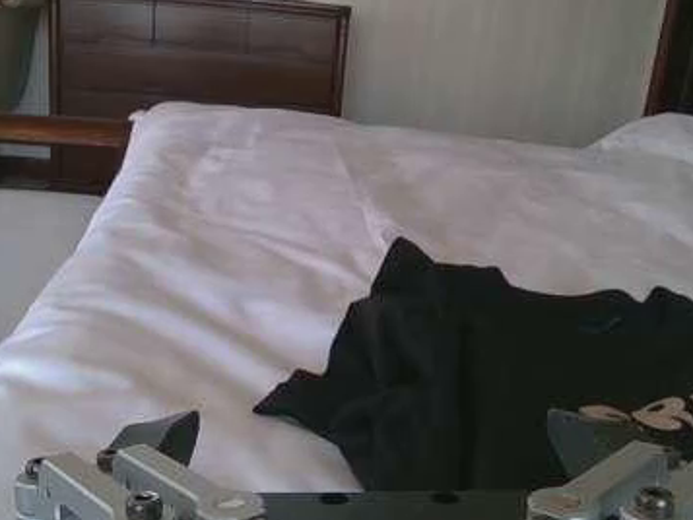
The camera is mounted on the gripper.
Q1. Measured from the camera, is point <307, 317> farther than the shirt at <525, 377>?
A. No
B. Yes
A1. B.

